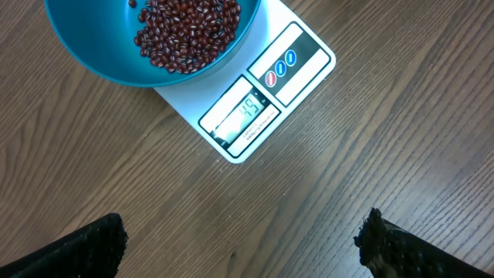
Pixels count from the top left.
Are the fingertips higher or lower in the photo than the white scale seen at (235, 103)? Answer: lower
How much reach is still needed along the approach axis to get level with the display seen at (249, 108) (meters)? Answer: 0.171
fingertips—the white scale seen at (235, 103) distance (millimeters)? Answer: 174
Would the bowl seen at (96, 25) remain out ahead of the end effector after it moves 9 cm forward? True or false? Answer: true
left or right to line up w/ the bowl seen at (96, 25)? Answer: left
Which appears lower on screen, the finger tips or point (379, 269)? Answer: point (379, 269)
